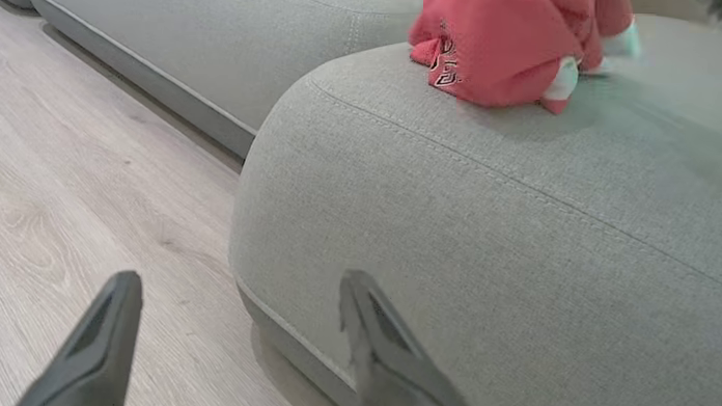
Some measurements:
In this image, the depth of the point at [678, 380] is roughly 31.8 centimeters.
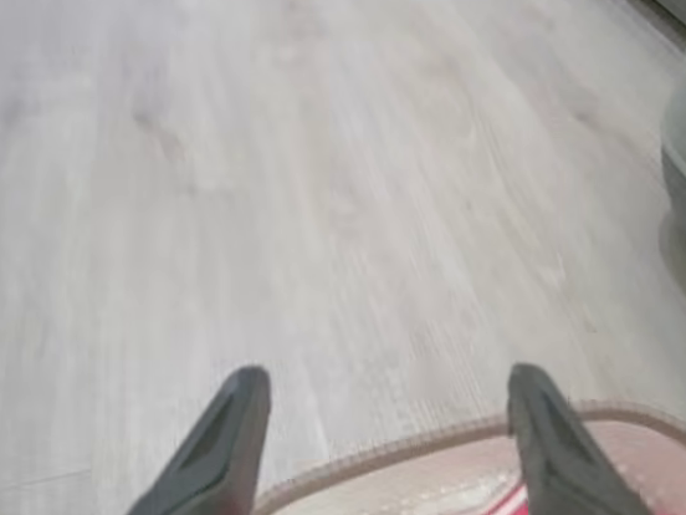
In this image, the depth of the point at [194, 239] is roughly 66.7 centimeters.
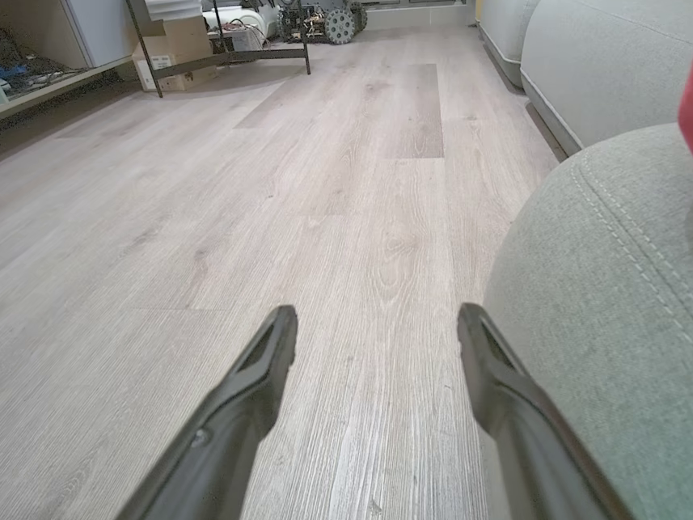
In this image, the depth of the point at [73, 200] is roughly 113.6 centimeters.
